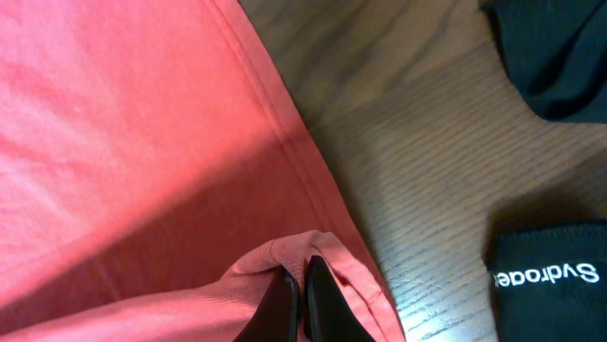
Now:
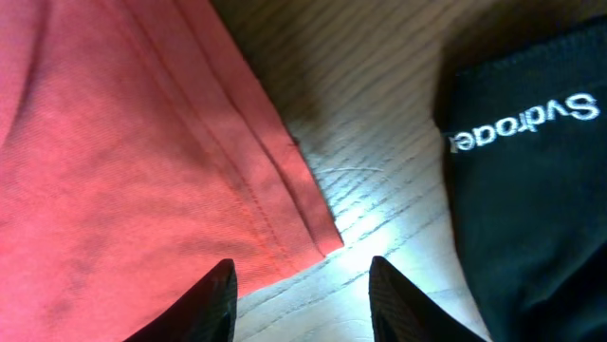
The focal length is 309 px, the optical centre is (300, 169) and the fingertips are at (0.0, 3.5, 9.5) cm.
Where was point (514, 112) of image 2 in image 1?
[538, 266]
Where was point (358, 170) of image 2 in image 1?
[426, 285]
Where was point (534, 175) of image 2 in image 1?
[560, 315]
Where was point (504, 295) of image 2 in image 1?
out of view
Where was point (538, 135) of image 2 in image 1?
[557, 286]
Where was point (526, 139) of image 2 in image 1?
[549, 287]
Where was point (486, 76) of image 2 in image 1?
[515, 241]
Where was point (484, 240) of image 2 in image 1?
out of view
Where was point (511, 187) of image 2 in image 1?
[543, 321]
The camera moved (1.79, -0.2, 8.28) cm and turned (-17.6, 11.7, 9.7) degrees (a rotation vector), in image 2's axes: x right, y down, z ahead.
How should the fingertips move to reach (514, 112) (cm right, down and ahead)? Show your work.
Match in image 1: (538, 266)
Lens distortion: small
With the camera's turn undone = (538, 266) rotated by (17.6, -11.7, -9.7) degrees = (449, 133)
Parallax in x = 449 - 514 = -65 px
Pixels from centre = 449 - 300 = 149 px
Depth = (focal length · move right - pixels from centre · move ahead) / parallax = (309 · 1.79 - 149 · 8.28) / (-65) = (553.11 - 1233.72) / (-65) = -680.61 / (-65) = 10.5 cm
Right of the camera = (x - centre x) · depth / focal length = (514 - 300) · 10.5 / 309 = 7.3 cm
Down from the camera = (y - centre y) · depth / focal length = (112 - 169) · 10.5 / 309 = -1.9 cm
Offset = (right, down, depth) - fingertips = (7.3, -1.9, 10.5) - (0.0, 3.5, 9.5) = (7.3, -5.4, 1.0) cm
Between the fingers? no
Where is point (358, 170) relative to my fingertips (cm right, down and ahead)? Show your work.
Match in image 1: (426, 285)
Lens distortion: small
With the camera's turn undone = (426, 285) rotated by (17.6, -11.7, -9.7) degrees = (360, 167)
Parallax in y = 167 - 170 = -3 px, too small to triangulate
Depth by eye ≈ 12.7 cm
Right of the camera = (x - centre x) · depth / focal length = (358 - 300) · 12.7 / 309 = 2.4 cm
Down from the camera = (y - centre y) · depth / focal length = (170 - 169) · 12.7 / 309 = 0.0 cm
Offset = (right, down, depth) - fingertips = (2.4, 0.0, 12.7) - (0.0, 3.5, 9.5) = (2.4, -3.5, 3.2) cm
Between the fingers? no
